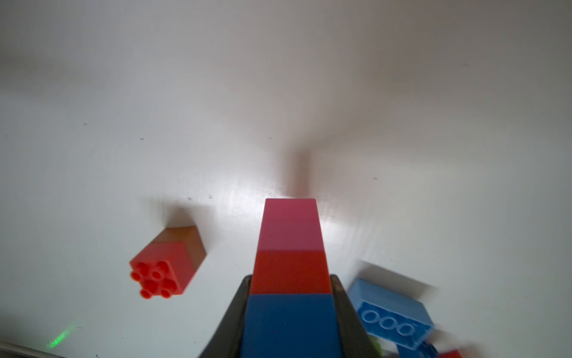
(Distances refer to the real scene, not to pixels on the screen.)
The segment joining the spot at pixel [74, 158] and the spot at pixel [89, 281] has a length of 122 mm.
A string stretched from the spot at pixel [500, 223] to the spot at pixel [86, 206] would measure 331 mm.
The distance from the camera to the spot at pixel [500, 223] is 152 mm.
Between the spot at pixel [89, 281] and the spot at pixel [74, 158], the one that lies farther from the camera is the spot at pixel [89, 281].
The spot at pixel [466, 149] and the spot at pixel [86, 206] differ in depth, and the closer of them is the spot at pixel [466, 149].
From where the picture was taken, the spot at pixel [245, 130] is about 139 mm away.
